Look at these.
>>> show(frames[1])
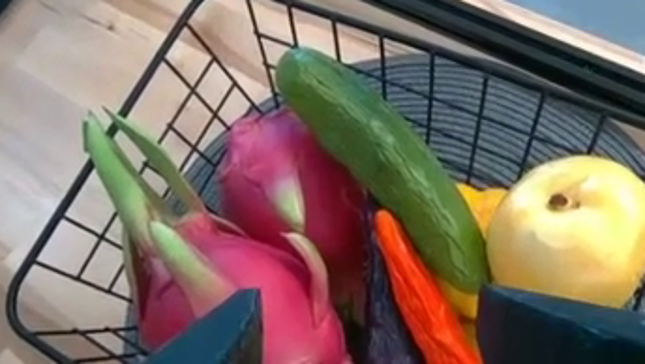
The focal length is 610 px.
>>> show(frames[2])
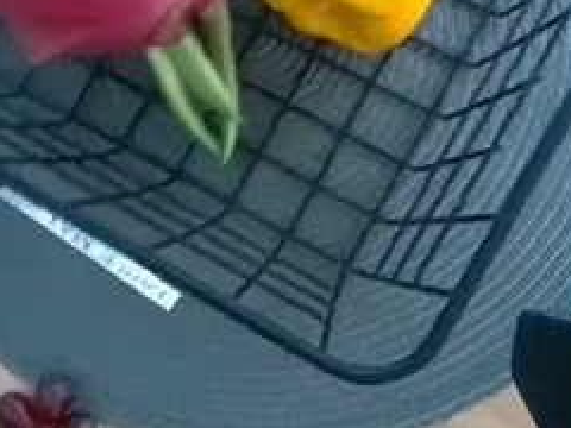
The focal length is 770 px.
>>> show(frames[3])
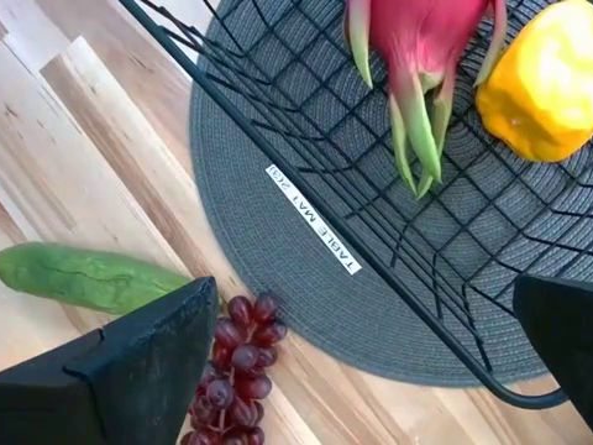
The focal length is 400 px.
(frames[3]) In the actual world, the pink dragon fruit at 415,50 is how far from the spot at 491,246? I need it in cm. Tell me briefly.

Looks like 14.3 centimetres.

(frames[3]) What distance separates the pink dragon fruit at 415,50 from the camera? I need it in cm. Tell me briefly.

Estimated at 22.3 centimetres.

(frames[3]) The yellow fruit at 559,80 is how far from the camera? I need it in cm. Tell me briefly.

Looks like 20.1 centimetres.

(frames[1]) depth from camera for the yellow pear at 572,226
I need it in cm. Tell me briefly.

Around 25.9 centimetres.

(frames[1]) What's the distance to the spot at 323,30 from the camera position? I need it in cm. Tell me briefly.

48.4 centimetres or so.

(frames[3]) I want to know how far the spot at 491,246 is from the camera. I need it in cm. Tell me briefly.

It's about 27.0 centimetres away.

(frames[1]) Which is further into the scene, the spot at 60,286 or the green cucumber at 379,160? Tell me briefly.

The spot at 60,286 sits farther back.

